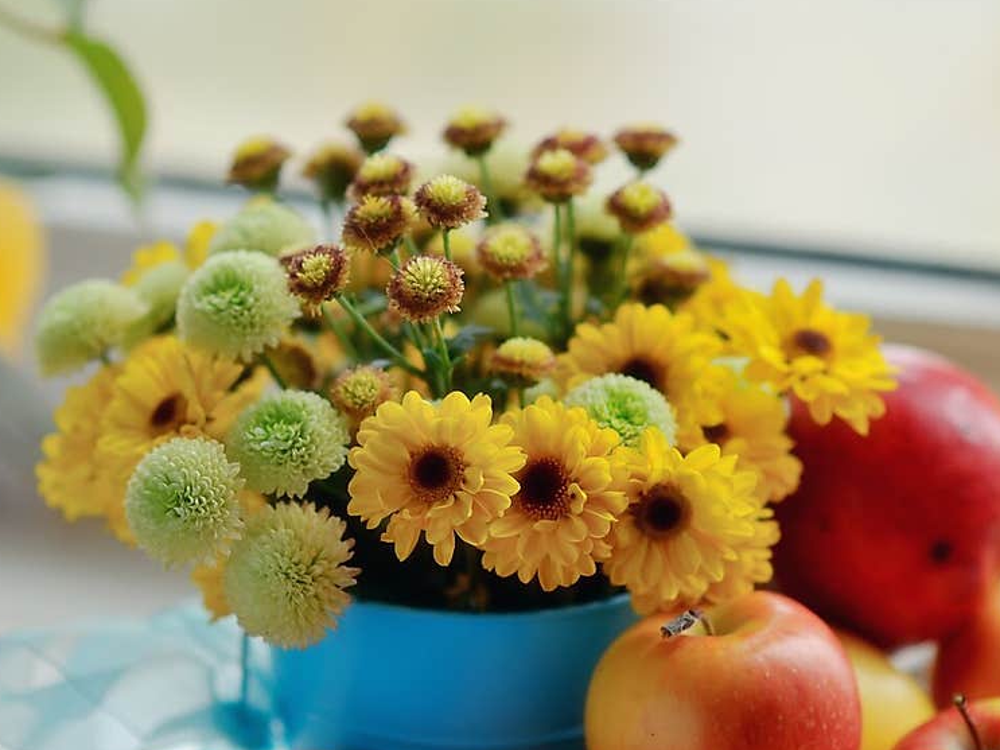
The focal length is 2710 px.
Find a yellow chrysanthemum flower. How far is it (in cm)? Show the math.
Position in the image: (556, 498)
Edge pixels: (541, 587), (572, 410)
Size in the image = √((572 - 541)² + (587 - 410)²) = 180 px
Real size ≈ 4.8 cm
Distance = focal length × real size / size in the image = 2710 × 4.8 / 180 = 72.3 cm
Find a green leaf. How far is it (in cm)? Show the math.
Position in the image: (116, 101)
Edge pixels: (84, 34), (140, 191)
Size in the image = √((140 - 84)² + (191 - 34)²) = 167 px
Real size ≈ 6.1 cm
Distance = focal length × real size / size in the image = 2710 × 6.1 / 167 = 99.0 cm
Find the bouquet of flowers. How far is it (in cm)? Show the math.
Position in the image: (447, 389)
Edge pixels: (65, 396), (887, 375)
Size in the image = √((887 - 65)² + (396 - 375)²) = 822 px
Real size ≈ 23.1 cm
Distance = focal length × real size / size in the image = 2710 × 23.1 / 822 = 76.2 cm
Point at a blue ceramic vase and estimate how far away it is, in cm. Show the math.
Position in the image: (444, 691)
Edge pixels: (277, 712), (631, 620)
Size in the image = √((631 - 277)² + (712 - 620)²) = 366 px
Real size ≈ 10.6 cm
Distance = focal length × real size / size in the image = 2710 × 10.6 / 366 = 78.5 cm
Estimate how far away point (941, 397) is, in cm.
83.1
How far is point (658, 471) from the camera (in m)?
0.726
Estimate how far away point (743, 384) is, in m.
0.781
